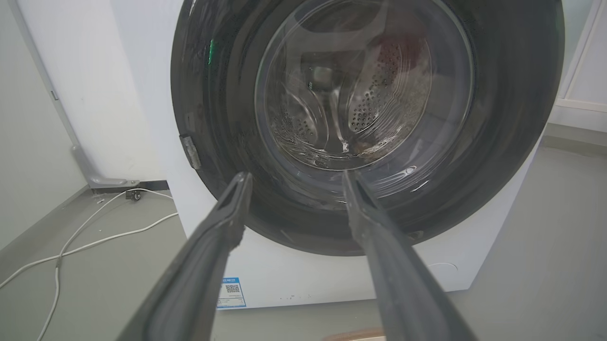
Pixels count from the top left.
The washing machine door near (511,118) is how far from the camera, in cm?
roughly 30.8 centimetres
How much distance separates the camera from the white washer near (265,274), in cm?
roughly 48.4 centimetres
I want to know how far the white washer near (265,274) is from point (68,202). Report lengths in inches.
roughly 38.1 inches
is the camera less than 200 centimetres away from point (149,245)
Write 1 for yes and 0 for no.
1
